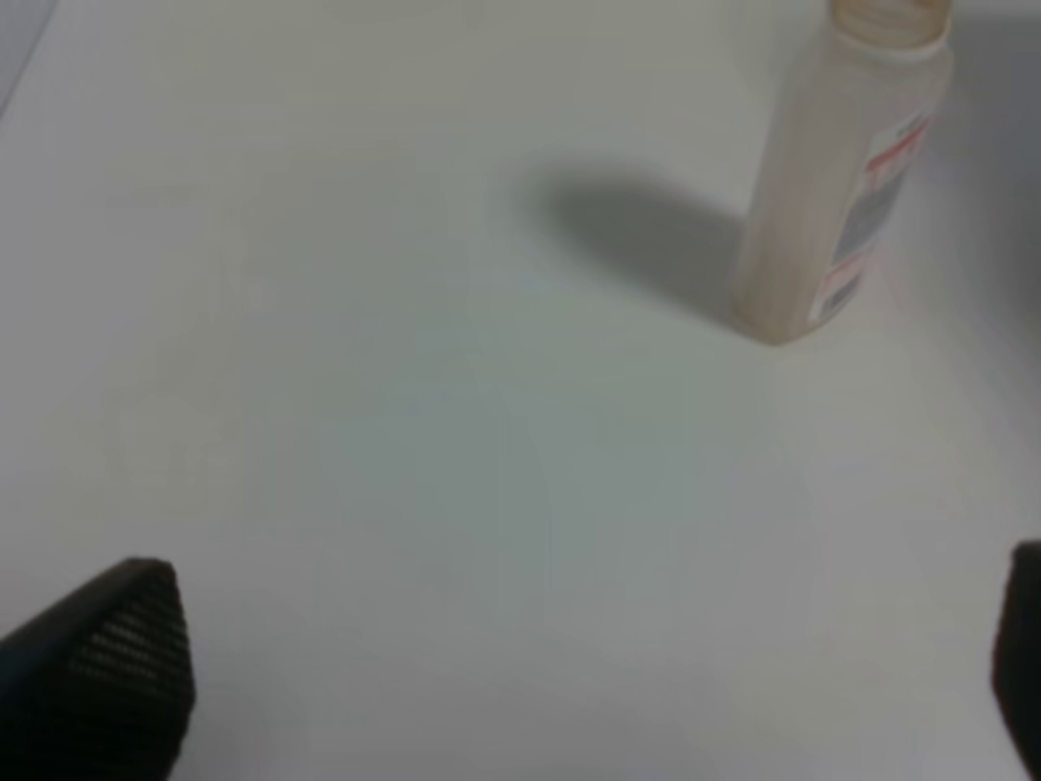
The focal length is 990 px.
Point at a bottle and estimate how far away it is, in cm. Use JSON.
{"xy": [862, 93], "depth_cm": 31.8}
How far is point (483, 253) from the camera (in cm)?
44.7
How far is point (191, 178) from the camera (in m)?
0.477
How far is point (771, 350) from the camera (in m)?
0.412
